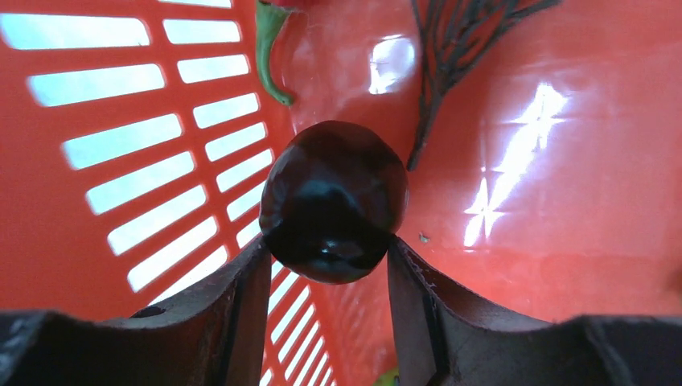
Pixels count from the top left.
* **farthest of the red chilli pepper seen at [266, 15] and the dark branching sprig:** red chilli pepper
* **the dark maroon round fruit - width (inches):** 2.0
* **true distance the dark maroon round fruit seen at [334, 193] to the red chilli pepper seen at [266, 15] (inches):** 3.5
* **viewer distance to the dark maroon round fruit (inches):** 4.7
